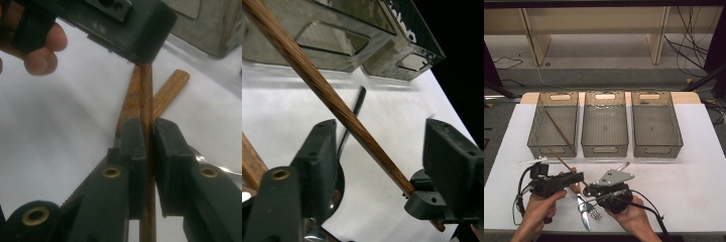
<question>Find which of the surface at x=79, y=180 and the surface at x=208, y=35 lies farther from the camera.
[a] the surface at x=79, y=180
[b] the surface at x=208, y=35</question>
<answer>[b] the surface at x=208, y=35</answer>
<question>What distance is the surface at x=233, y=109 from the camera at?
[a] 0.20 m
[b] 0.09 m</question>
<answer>[a] 0.20 m</answer>
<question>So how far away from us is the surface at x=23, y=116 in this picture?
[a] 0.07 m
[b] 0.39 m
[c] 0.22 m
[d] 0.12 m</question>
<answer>[c] 0.22 m</answer>
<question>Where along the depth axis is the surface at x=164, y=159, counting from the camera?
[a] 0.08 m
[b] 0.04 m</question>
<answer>[a] 0.08 m</answer>
